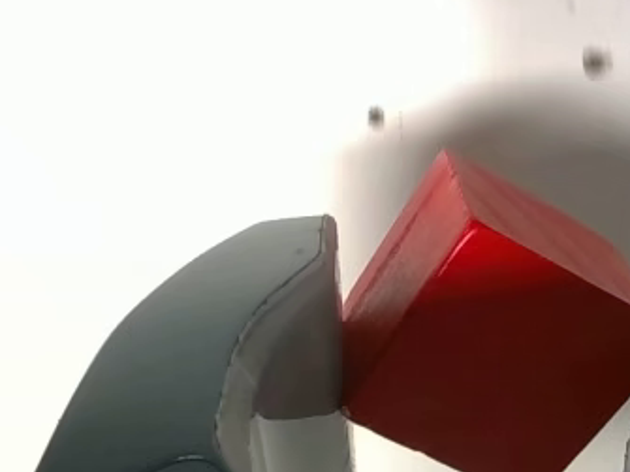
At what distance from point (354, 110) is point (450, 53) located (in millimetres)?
29

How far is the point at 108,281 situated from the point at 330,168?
0.082m

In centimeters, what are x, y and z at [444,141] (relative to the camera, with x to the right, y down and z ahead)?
(3.5, -2.5, 20.2)

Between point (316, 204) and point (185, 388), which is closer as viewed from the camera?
point (185, 388)

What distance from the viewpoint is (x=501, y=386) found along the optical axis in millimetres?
109

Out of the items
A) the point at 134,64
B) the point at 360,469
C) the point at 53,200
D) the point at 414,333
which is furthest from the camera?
the point at 360,469

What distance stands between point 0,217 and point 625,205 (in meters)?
0.187

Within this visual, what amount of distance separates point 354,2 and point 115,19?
0.065 meters

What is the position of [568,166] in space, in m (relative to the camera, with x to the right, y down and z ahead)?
(0.069, -0.019, 0.198)

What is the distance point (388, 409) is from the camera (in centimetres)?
11.2

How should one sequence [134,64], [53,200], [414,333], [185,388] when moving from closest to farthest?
[185,388] → [414,333] → [134,64] → [53,200]

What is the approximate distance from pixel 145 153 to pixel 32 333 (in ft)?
0.263

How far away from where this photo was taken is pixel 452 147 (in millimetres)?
202

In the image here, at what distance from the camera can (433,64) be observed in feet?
0.637

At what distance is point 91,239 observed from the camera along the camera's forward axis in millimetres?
231

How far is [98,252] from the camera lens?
233 millimetres

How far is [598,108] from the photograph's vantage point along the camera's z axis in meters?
0.191

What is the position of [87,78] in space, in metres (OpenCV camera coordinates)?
(-0.064, -0.044, 0.211)

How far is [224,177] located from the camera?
0.216 metres

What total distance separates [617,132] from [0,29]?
170 mm

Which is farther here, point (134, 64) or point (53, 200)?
point (53, 200)

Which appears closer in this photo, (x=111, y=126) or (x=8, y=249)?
(x=111, y=126)

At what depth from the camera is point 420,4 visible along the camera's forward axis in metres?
0.189
